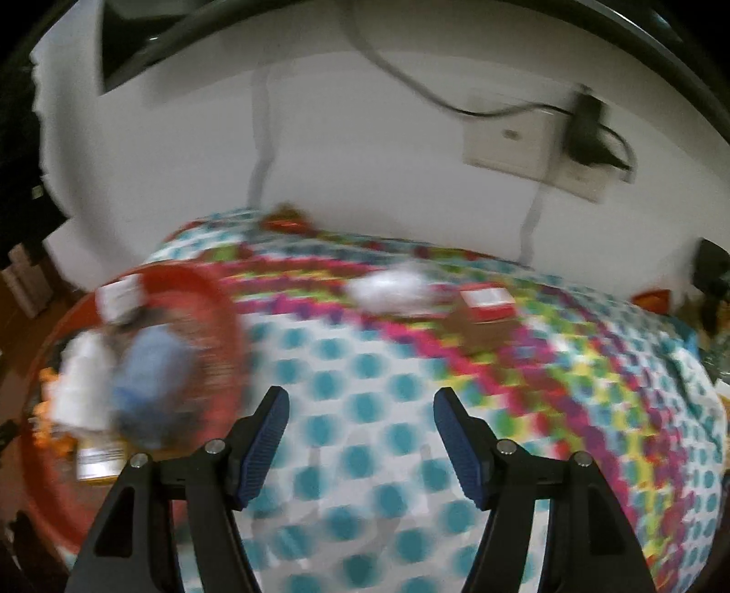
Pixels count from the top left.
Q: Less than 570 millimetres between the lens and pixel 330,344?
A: Yes.
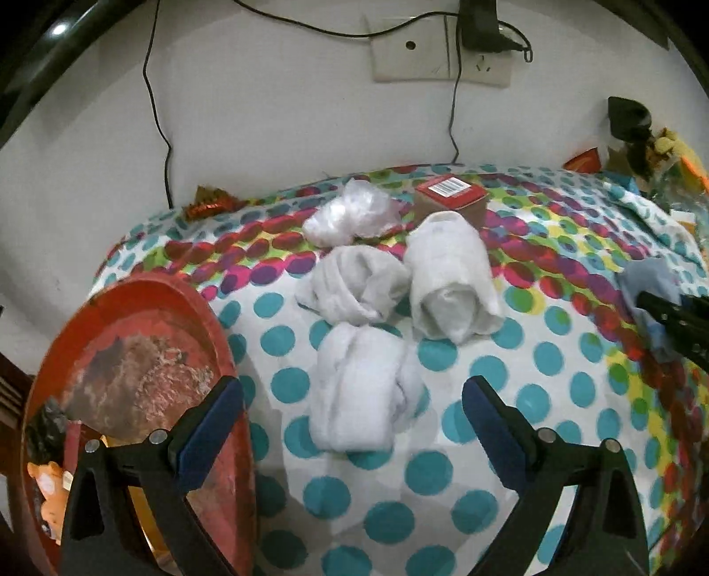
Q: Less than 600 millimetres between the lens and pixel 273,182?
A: Yes.
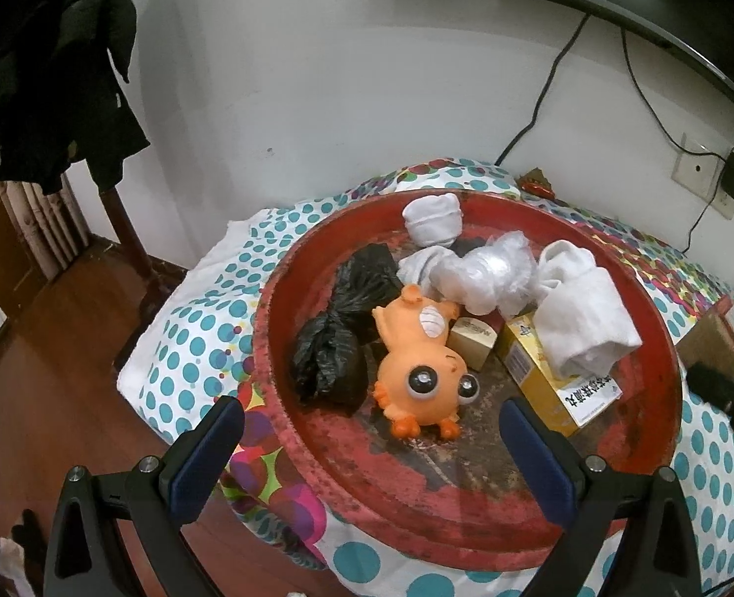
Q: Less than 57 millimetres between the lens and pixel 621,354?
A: No.
